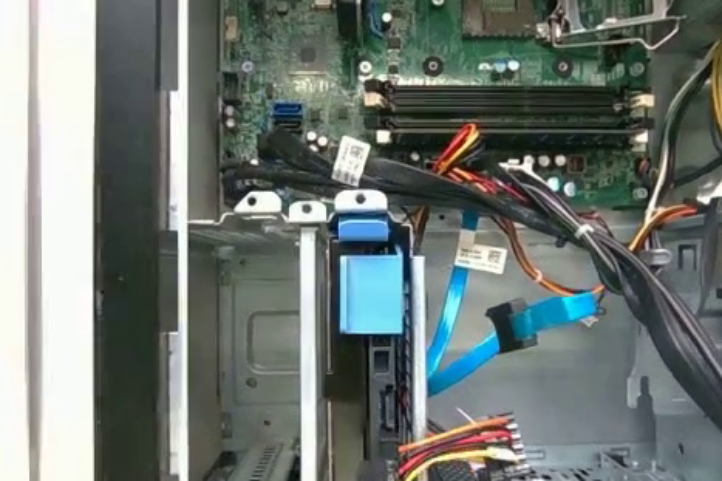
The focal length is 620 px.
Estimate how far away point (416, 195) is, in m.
0.280
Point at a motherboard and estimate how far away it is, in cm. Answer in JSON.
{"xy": [391, 0], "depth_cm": 35.0}
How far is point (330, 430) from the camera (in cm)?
21.0
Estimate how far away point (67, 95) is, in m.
0.360
